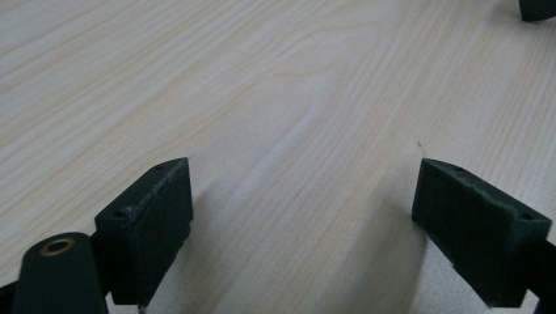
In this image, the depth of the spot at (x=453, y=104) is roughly 4.9 inches.
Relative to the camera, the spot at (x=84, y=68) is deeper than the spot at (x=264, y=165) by 1.0 inches.
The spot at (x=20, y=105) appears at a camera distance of 4.9 inches.
